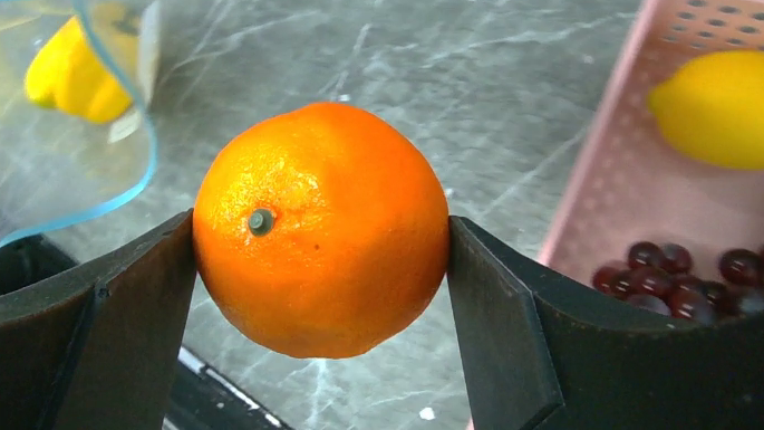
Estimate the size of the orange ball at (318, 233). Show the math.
Real size ~ 6.9 cm
Endpoints: (212, 298), (431, 166)
Apparent size = sqrt((431 - 212)**2 + (298 - 166)**2) = 256 px
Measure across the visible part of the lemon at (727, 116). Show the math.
Real size ~ 6.3 cm
Endpoints: (727, 50), (727, 168)
Apparent size = 168 - 50 = 118 px
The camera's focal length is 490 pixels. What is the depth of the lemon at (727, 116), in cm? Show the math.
Distance from the camera = focal length * real size / apparent size = 490 * 6.3 / 118 = 26.2 cm
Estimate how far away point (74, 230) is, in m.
0.481
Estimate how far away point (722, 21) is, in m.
0.256
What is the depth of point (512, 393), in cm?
8.9
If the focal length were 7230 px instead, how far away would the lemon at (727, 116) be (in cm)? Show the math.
Distance from the camera = focal length * real size / apparent size = 7230 * 6.3 / 118 = 386.0 cm
